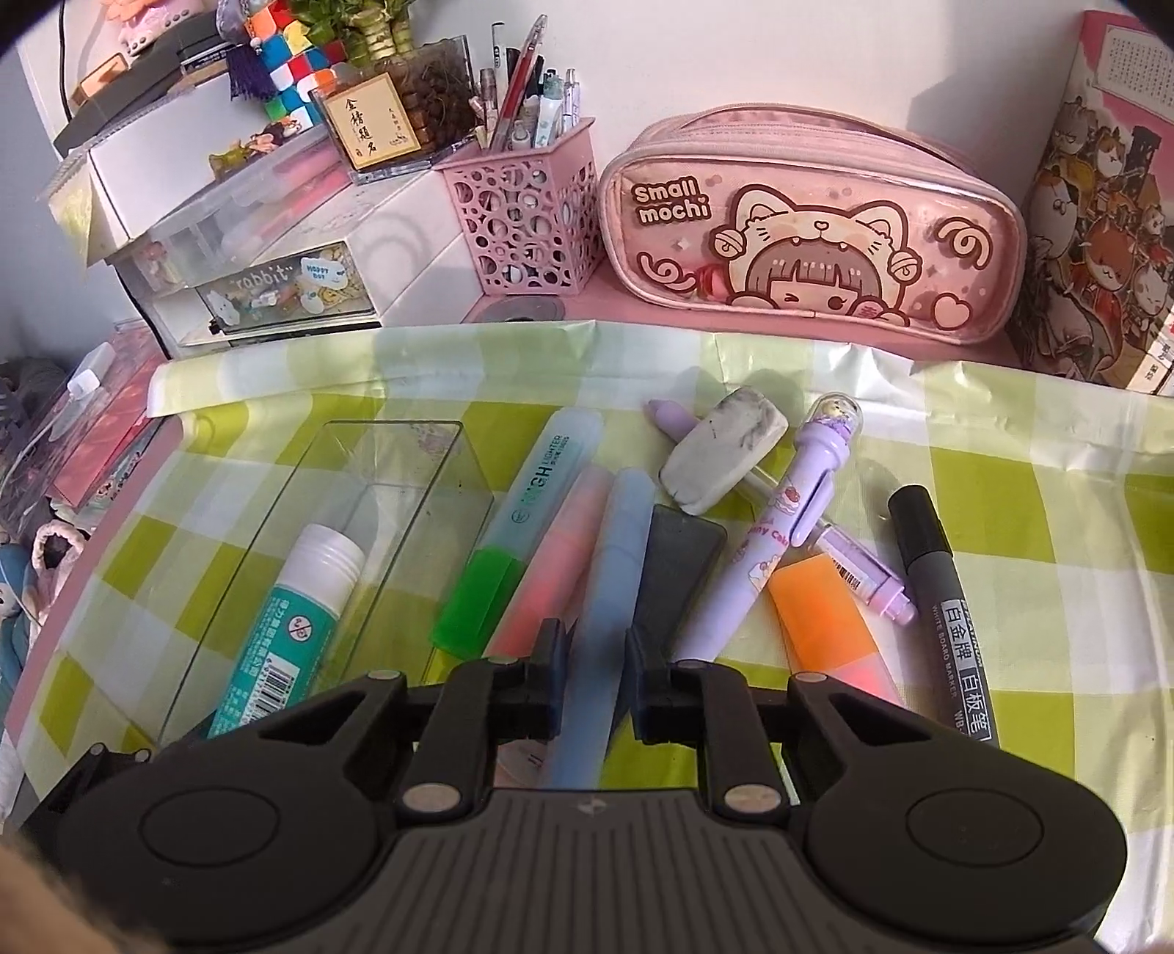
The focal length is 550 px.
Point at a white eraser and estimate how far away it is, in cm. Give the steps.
Location: (723, 448)
Opposite edges: (673, 498), (770, 401)
Apparent span = √((770 − 673)² + (498 − 401)²) = 137 px
Real span ≈ 5.0 cm
Distance from the camera = focal length × real span ÷ apparent span = 550 × 5.0 ÷ 137 = 20.1 cm
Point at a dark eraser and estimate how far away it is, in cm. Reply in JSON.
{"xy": [672, 566], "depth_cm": 18.8}
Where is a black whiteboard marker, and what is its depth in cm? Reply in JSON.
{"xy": [947, 617], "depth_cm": 14.2}
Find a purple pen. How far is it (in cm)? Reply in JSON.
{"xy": [778, 529], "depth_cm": 16.7}
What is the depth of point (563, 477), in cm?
20.9
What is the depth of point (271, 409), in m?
0.296
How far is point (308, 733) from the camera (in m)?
0.070
